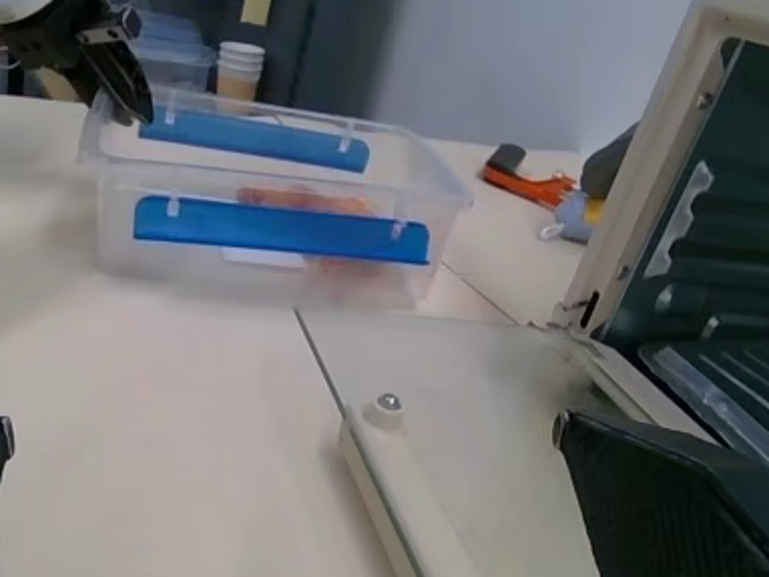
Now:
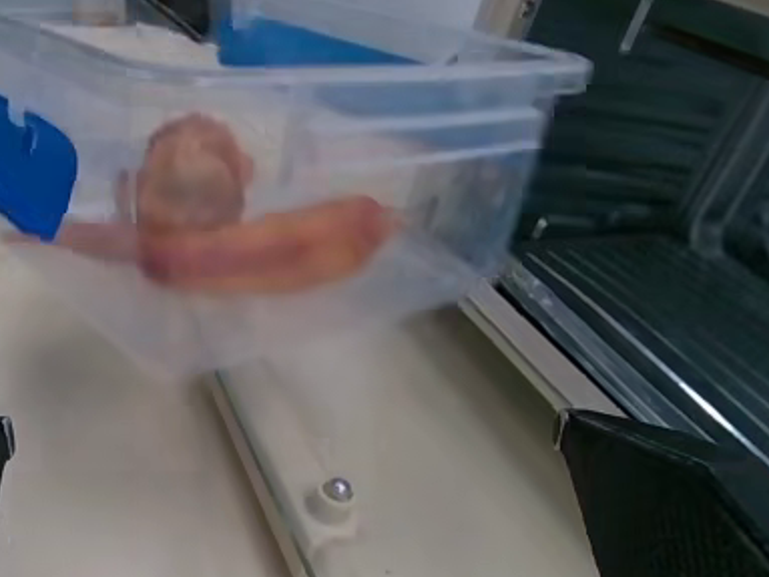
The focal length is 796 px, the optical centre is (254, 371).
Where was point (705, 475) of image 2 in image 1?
on the gripper
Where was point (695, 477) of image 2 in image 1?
on the gripper
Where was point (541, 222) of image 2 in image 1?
[711, 321]
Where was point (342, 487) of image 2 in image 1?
out of view
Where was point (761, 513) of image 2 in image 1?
on the gripper
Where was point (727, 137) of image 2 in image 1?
out of view
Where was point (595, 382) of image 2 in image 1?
out of view
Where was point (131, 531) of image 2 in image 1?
out of view
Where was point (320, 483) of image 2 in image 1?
out of view
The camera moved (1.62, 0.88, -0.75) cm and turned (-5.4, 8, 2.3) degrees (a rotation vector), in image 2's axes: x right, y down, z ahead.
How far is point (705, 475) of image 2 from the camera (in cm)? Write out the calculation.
Match in image 1: it moves with the camera, so can't triangulate
Depth: about 7.2 cm
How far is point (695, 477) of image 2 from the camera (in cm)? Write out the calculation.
Match in image 1: it moves with the camera, so can't triangulate
Depth: about 7.3 cm
